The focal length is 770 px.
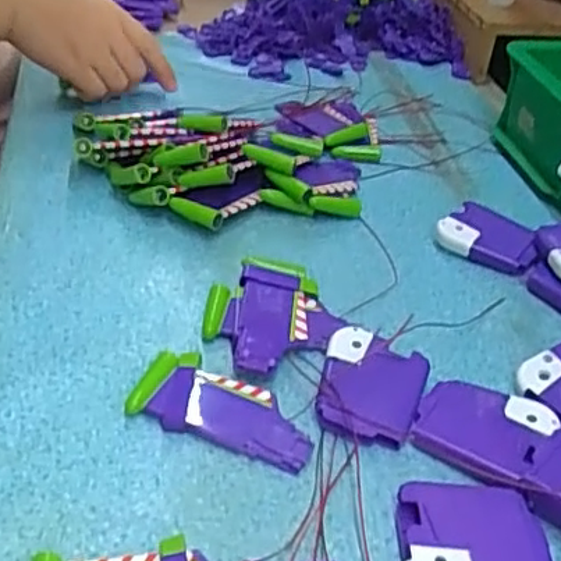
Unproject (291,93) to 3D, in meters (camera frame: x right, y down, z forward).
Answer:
(0.009, -0.159, 0.652)

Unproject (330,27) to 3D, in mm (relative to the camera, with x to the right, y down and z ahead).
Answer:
(48, -243, 728)

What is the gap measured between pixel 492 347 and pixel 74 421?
0.737ft

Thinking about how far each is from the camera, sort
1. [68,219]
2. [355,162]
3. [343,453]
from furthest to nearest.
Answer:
[355,162] → [68,219] → [343,453]

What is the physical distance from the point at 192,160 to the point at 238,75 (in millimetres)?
223

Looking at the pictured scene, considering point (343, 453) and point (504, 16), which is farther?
point (504, 16)

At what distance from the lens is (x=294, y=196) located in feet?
1.65

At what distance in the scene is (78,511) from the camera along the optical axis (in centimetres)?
33.2

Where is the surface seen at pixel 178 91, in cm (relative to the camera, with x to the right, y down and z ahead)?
(-8.4, -15.6, 63.0)

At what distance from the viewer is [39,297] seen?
0.44 metres

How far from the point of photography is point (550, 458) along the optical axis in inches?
13.81

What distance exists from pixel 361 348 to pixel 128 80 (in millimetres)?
316

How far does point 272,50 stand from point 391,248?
0.29 m

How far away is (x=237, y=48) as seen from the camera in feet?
2.33

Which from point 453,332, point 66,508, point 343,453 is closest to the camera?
point 66,508

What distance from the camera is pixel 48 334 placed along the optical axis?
0.41 meters

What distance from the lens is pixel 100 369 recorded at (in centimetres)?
39.7

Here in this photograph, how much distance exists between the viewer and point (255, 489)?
34.8 centimetres

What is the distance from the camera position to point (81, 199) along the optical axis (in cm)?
51.8

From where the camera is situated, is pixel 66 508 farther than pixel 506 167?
No

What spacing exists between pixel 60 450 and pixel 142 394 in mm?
44

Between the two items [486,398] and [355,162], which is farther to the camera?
[355,162]

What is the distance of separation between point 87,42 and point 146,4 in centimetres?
22.2
